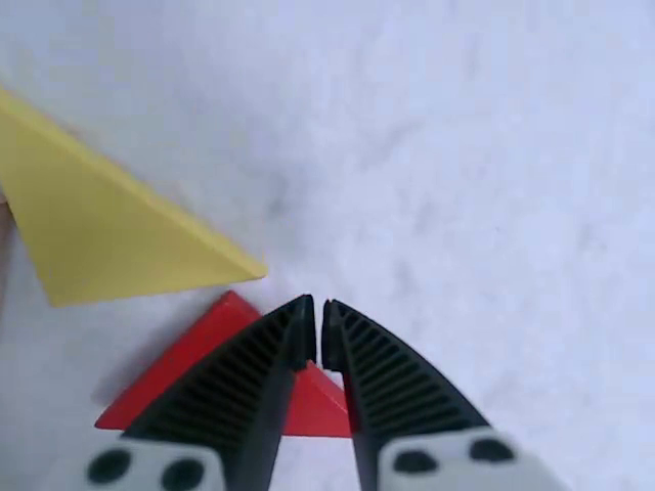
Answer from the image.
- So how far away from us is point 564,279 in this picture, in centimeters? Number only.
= 13.9
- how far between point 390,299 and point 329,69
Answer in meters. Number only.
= 0.070
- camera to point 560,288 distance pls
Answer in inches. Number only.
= 5.5
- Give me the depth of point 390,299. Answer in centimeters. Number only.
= 14.4
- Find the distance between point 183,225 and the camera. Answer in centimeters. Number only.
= 13.6
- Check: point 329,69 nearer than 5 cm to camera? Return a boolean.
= False
